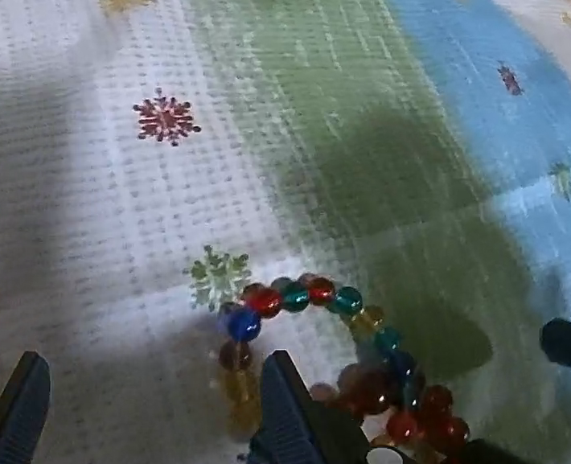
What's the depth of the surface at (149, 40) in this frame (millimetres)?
About 173 millimetres from the camera.
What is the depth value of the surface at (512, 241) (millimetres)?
Somewhere near 202 millimetres.
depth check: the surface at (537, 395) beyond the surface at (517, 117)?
no
